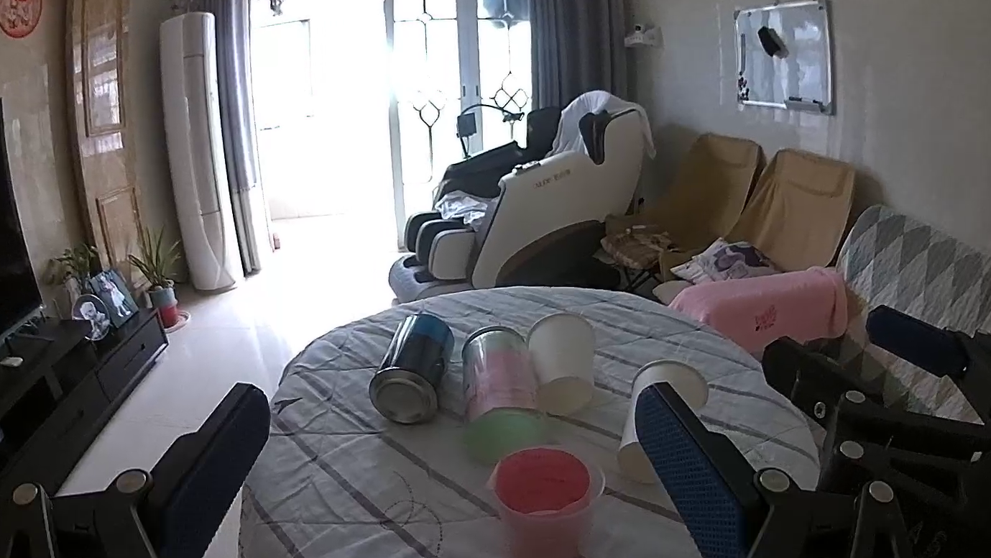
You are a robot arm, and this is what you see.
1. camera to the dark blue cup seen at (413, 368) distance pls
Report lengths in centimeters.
37.9
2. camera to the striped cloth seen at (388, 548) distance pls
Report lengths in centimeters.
25.4
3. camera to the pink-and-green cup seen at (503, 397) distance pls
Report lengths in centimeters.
32.8
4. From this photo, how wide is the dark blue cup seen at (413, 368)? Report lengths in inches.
2.3
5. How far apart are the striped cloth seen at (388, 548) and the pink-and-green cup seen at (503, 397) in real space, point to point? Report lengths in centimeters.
14.4
